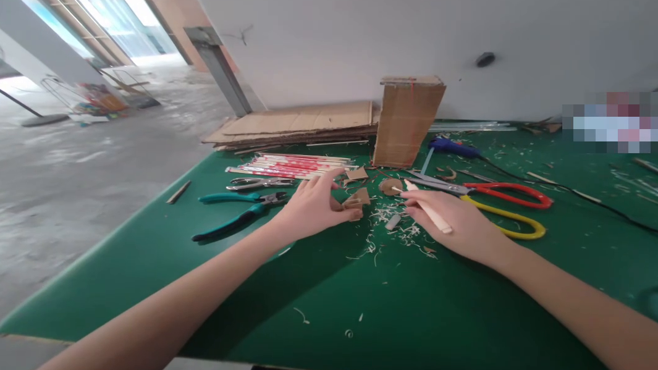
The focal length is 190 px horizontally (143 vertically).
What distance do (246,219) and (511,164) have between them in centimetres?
53.6

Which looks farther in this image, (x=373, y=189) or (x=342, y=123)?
(x=342, y=123)

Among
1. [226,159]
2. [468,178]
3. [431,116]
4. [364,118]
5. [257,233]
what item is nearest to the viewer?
[257,233]

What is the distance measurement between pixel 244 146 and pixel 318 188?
326 mm

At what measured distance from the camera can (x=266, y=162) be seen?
17.88 inches

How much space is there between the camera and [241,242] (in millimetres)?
226

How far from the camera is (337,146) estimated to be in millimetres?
782

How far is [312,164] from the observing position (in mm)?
434

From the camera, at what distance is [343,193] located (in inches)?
14.14

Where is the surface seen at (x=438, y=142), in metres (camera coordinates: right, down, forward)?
(0.257, -0.132, 0.426)

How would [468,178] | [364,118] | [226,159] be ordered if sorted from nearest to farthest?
[468,178], [364,118], [226,159]

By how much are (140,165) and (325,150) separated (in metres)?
1.959

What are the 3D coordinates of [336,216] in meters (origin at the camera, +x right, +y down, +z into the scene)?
(0.011, 0.057, 0.265)

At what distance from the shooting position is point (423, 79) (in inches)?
10.81

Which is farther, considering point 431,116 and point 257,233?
point 431,116

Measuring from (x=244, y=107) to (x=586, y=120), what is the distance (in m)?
0.913

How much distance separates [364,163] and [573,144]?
52.2cm

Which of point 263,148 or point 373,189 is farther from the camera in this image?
point 263,148

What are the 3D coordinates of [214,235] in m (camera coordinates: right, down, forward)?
(-0.167, 0.098, 0.308)

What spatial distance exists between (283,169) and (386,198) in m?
0.231

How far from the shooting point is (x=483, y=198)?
1.001 feet

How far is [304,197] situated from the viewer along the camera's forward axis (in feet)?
0.843

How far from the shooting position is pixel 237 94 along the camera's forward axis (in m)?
0.540
